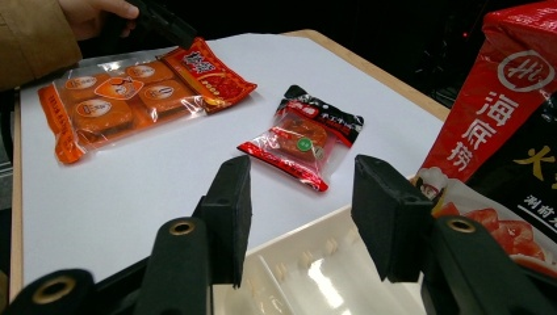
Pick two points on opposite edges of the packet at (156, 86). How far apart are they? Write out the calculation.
Real size: about 25.9 cm
Endpoints: (49, 124), (224, 63)
Size in the image = sqrt((224 - 49)^2 + (124 - 63)^2) = 185 px
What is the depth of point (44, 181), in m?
0.29
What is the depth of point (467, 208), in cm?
19.9
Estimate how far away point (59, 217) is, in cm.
26.2
